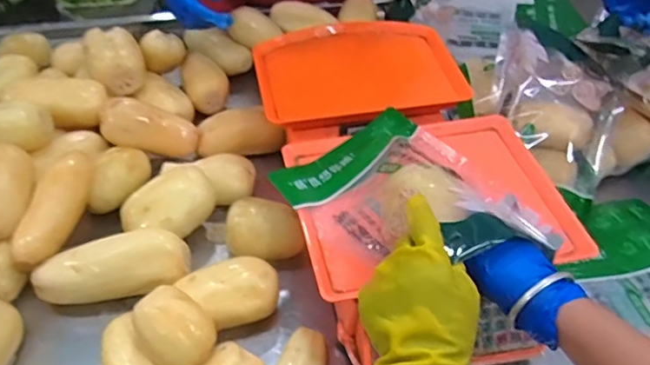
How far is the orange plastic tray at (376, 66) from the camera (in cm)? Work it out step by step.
Opposite edges: (257, 79), (458, 65)
Real size ≈ 29.2 cm
Size in pixels = √((458 - 257)² + (79 - 65)²) = 201 px
Focal length ≈ 530 px
Depth = focal length · real size / size in pixels = 530 · 29.2 / 201 = 77.0 cm
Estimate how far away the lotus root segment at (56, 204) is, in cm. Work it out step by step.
Opposite edges: (81, 151), (24, 271)
Real size ≈ 17.0 cm
Size in pixels = √((81 - 24)² + (271 - 151)²) = 133 px
Depth = focal length · real size / size in pixels = 530 · 17.0 / 133 = 67.7 cm
